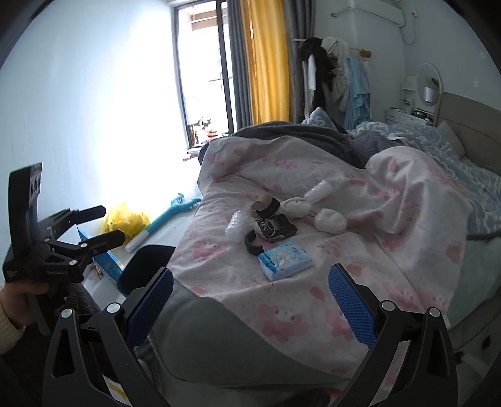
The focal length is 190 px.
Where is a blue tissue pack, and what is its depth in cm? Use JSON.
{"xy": [286, 259], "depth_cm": 28.0}
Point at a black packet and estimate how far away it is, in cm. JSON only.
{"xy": [276, 230], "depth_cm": 34.8}
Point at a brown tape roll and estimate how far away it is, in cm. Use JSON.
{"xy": [265, 205], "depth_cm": 41.4}
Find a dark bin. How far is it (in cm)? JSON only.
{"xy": [144, 266], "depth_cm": 60.4}
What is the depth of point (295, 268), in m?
0.268
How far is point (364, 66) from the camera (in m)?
1.347
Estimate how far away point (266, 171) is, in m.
0.516
